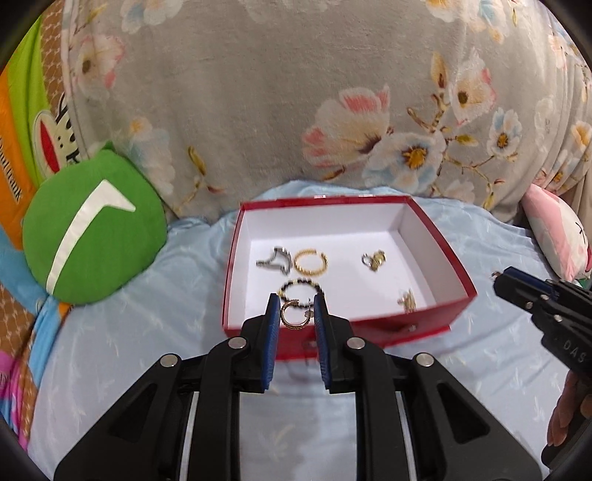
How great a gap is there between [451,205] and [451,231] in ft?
0.291

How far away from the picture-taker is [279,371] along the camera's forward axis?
0.837ft

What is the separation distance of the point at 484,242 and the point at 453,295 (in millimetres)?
288

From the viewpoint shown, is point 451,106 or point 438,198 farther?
point 438,198

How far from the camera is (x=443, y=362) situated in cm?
23.9

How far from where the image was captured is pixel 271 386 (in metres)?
0.237

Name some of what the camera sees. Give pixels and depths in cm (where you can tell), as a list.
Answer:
- beaded ring (299, 289)
- red box (436, 311): 23.0 cm
- gold ring (310, 262)
- charm (373, 260): 39.2 cm
- gold hoop (294, 315)
- bed (480, 389)

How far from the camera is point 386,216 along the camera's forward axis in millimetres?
433

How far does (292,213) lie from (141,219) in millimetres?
314

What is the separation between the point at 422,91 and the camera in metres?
0.331

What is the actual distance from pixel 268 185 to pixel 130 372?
0.447 metres

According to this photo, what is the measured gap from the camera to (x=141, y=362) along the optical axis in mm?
242

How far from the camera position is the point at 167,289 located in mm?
355

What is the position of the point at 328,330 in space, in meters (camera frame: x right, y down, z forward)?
(0.013, 0.036, 0.086)

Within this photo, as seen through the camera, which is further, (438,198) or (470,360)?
(438,198)

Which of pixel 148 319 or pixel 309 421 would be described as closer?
pixel 309 421

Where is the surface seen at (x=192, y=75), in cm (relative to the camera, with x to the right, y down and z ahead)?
(-17.7, -28.4, 28.7)

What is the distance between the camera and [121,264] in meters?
0.352
